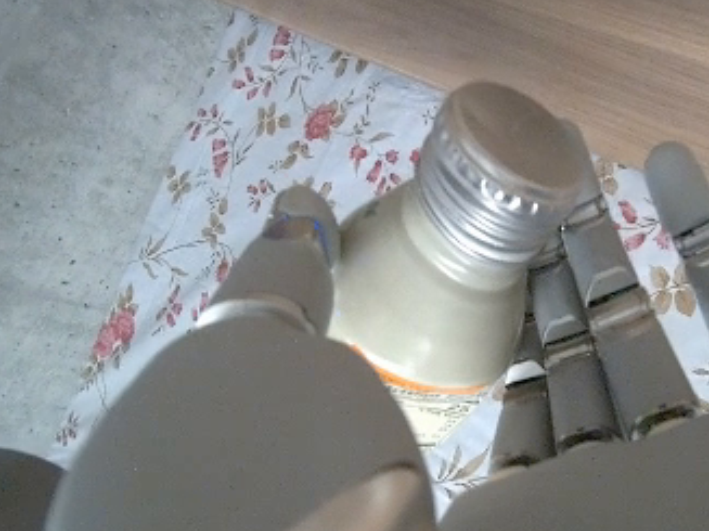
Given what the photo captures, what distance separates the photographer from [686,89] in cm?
28.7

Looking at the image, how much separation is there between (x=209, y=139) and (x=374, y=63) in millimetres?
289

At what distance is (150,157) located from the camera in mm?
945

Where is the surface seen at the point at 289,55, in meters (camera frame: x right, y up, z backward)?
(-0.080, 0.272, -0.766)

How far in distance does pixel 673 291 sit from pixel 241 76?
0.67m

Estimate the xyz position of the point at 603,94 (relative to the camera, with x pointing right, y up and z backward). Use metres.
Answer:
(0.194, 0.125, -0.355)

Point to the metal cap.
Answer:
[504,157]

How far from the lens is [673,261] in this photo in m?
0.38

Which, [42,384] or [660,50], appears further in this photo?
[42,384]

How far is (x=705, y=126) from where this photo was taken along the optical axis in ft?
0.99

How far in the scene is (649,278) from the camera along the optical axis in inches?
15.37

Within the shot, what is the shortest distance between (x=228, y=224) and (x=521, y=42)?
0.50 meters

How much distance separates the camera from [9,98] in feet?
2.64

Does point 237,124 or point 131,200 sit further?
point 131,200

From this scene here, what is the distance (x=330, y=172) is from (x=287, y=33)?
0.761ft

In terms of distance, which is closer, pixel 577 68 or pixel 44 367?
pixel 577 68

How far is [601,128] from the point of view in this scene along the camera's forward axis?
398 mm

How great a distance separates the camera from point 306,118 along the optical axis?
2.353ft
